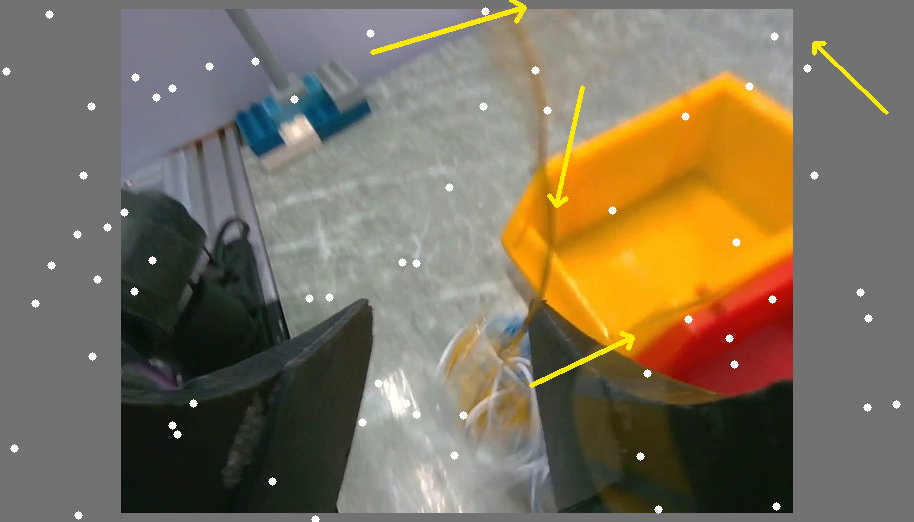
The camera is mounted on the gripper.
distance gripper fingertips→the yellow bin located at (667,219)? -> 22.5 cm
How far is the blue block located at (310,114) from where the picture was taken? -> 43.6 cm
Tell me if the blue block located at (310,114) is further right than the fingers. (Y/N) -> N
